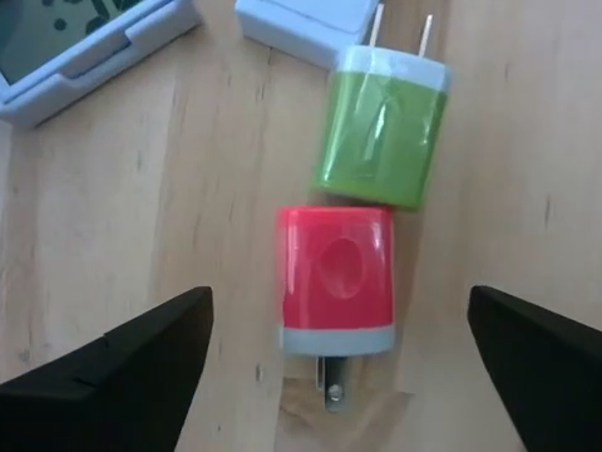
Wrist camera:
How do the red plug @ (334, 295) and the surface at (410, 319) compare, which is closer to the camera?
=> The red plug @ (334, 295).
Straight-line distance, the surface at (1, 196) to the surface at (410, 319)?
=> Somewhere around 5.0 inches.
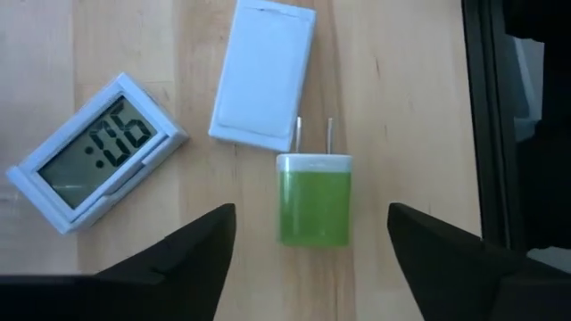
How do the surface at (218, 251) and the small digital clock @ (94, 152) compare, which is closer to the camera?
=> The surface at (218, 251).
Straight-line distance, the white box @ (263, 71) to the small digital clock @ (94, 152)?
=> Somewhere around 3.0 inches.
